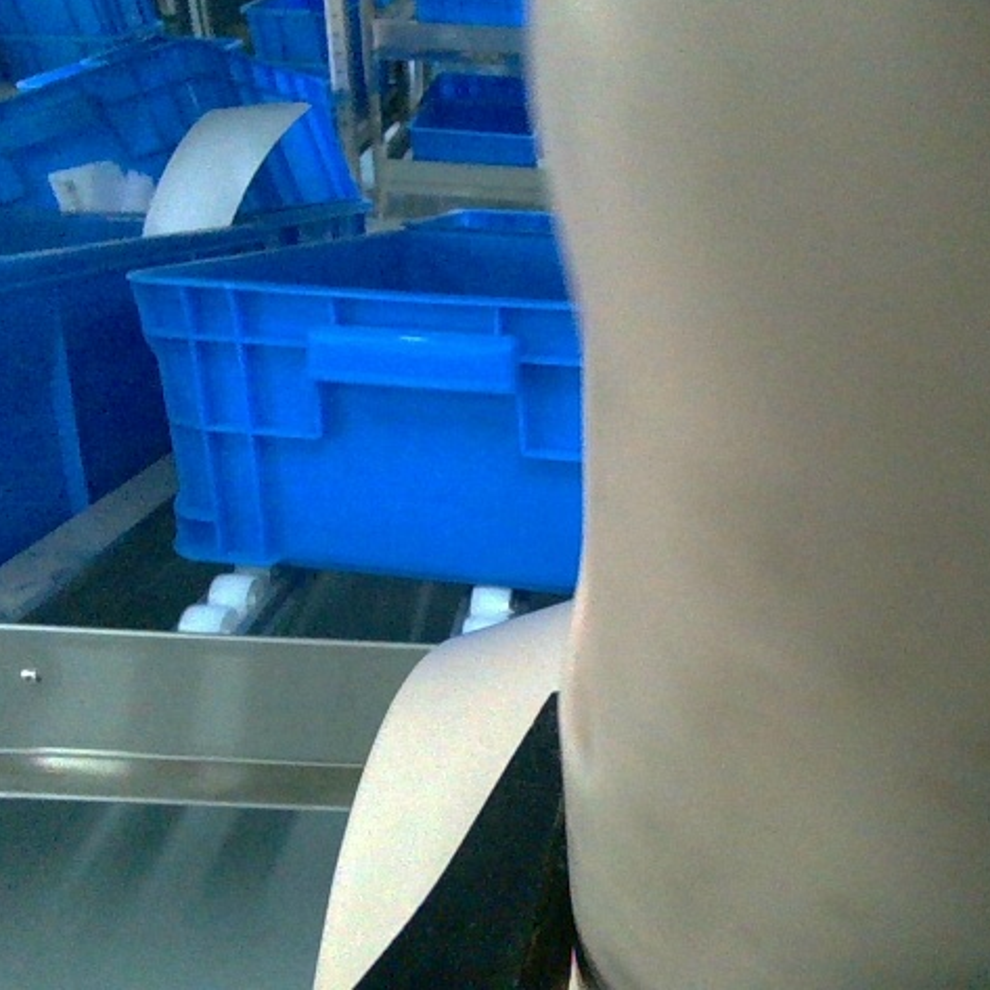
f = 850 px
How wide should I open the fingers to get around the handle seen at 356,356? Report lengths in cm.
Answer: roughly 2.6 cm
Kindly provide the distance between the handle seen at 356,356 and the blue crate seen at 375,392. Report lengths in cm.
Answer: roughly 2.3 cm
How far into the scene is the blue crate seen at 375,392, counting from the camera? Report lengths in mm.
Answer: roughly 420 mm
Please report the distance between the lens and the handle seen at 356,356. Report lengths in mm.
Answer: roughly 403 mm
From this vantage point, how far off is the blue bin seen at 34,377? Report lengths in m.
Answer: roughly 0.446 m
